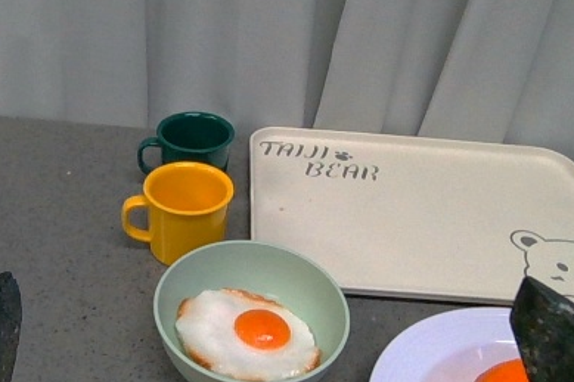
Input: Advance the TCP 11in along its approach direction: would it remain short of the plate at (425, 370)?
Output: No
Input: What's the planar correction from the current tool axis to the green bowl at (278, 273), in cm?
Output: Right 4.6cm and down 22.3cm
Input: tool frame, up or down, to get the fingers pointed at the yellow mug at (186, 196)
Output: Down
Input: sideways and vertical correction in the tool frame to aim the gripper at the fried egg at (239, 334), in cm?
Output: Right 1.4cm and down 23.9cm
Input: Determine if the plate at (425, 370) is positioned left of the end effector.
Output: No
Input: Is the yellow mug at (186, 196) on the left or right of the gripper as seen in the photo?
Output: Left
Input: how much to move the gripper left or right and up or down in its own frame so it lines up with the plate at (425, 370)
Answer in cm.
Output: Right 14.3cm and down 25.0cm
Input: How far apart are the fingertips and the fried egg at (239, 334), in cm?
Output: ~33.7cm
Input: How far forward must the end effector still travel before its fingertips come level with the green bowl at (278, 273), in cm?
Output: ~28.8cm
